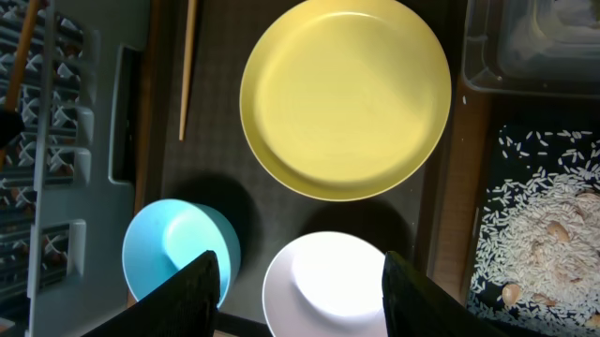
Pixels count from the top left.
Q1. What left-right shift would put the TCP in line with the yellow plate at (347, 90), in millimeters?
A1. 45 mm right, more or less.

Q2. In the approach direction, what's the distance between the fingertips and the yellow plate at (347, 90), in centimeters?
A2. 21.4 cm ahead.

